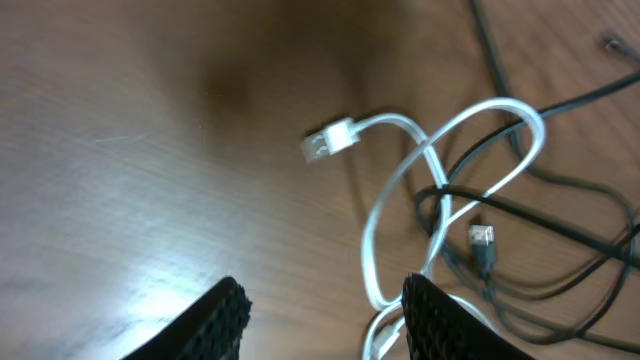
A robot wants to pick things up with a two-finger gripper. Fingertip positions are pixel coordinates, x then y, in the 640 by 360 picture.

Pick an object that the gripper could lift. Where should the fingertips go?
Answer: [[461, 261], [499, 241]]

